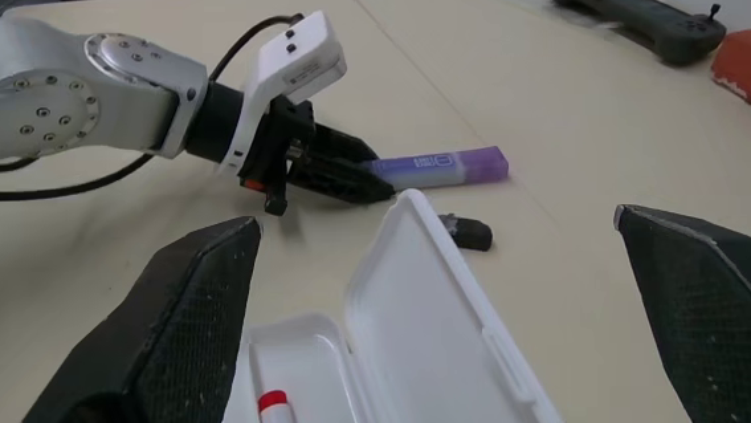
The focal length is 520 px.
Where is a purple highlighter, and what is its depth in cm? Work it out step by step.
Position in the image: (478, 166)
Endpoints: (379, 177), (507, 162)
Span in pixels = √((507 - 379)² + (177 - 162)²) = 129 px
Physical span ≈ 9.9 cm
Depth = focal length × physical span / span in pixels = 520 × 9.9 / 129 = 39.9 cm
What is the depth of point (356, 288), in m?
0.276
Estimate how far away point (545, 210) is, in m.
0.374
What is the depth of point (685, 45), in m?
0.544
